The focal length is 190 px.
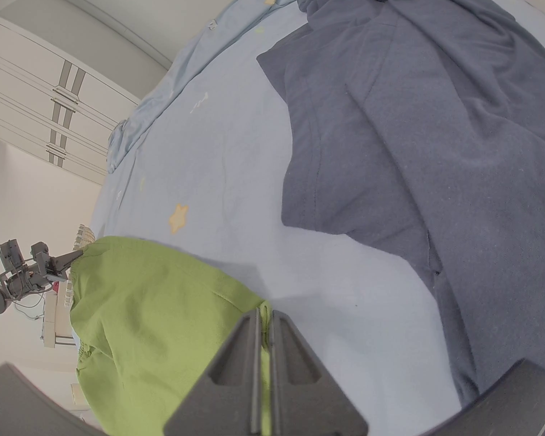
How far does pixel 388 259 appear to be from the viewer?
0.08m

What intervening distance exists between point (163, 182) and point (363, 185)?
27.2 centimetres

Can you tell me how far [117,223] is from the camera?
363 mm

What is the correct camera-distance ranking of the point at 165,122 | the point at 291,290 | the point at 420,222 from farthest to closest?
1. the point at 165,122
2. the point at 291,290
3. the point at 420,222

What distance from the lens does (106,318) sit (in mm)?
143

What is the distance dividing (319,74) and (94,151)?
6.846ft

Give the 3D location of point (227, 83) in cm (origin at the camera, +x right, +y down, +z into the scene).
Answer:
(-7.0, -22.0, 26.1)

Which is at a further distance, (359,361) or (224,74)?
(224,74)

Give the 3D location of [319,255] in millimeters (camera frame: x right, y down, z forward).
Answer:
(25, 20, 97)

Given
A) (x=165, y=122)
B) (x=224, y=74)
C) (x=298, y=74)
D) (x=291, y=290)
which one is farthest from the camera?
(x=165, y=122)

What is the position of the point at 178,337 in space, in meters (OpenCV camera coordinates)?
(-0.067, 0.087, 0.112)

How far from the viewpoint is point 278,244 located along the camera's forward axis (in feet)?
0.37

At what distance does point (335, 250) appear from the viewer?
3.68 inches

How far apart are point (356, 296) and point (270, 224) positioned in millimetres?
67

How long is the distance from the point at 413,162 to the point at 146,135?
27.30 inches

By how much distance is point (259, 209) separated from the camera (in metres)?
0.13

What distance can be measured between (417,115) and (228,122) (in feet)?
0.63

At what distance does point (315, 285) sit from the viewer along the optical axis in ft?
0.30

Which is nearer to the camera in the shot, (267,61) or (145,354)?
(145,354)

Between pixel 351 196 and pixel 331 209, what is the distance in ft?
0.04

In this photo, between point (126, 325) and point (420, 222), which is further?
point (126, 325)

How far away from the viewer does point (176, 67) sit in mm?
443

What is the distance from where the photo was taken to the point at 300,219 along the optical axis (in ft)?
0.35
